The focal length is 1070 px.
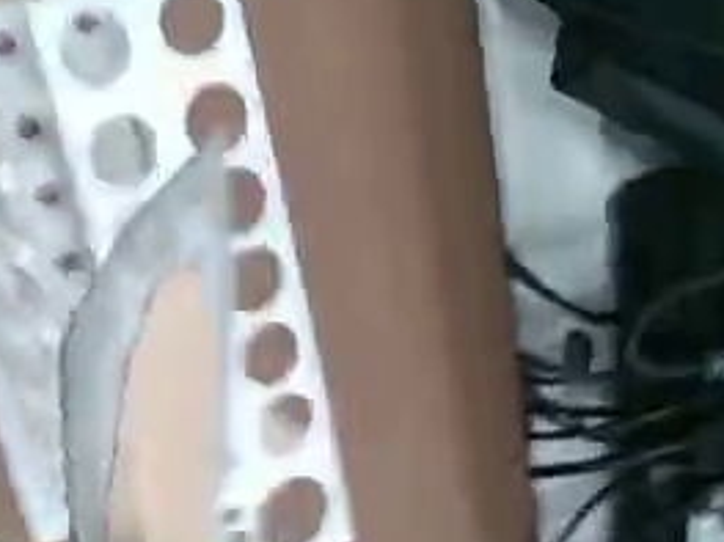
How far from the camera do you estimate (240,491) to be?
14.44 inches

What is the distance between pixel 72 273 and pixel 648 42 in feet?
0.909

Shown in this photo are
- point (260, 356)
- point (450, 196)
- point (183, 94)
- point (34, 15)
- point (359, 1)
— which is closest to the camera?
point (34, 15)

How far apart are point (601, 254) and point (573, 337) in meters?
0.050

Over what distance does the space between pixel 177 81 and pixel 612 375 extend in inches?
13.03

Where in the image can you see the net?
(114,378)

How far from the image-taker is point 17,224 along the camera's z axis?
0.397 m

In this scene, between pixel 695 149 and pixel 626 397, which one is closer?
pixel 695 149

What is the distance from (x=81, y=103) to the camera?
30.9 cm

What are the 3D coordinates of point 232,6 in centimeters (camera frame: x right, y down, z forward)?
(-4.1, -8.3, 33.4)

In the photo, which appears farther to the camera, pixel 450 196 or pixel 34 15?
pixel 450 196

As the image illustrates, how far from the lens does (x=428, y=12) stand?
1.620 feet

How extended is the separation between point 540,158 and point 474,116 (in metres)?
0.059

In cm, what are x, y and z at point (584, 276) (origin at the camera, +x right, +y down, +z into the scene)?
(11.6, 0.3, 60.0)

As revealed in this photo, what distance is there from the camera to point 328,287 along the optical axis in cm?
49.3

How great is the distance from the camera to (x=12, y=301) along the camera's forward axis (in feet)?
1.310

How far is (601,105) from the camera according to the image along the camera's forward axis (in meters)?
0.524

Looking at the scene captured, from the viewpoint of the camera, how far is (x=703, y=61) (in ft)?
1.689

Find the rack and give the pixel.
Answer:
(1, 136)
